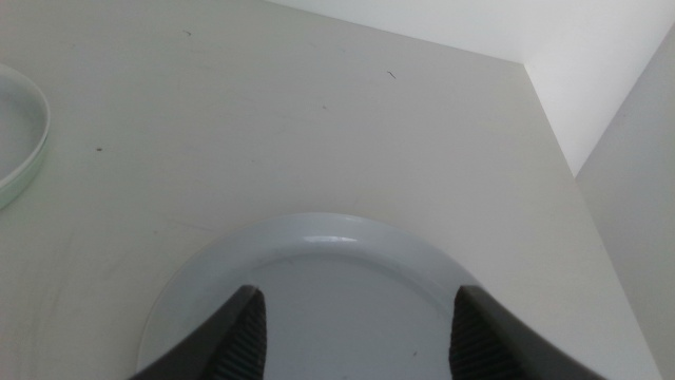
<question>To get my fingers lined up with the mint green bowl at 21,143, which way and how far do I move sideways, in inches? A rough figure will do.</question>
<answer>I'd say 9 in left.</answer>
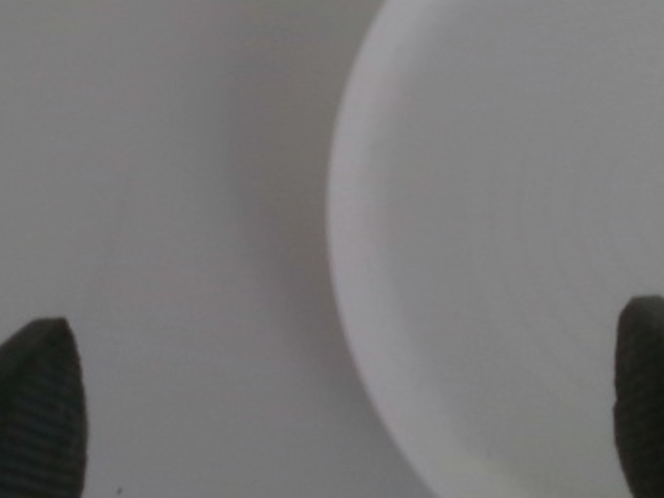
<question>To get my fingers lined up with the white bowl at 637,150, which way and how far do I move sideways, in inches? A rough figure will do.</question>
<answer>I'd say 3 in right.</answer>
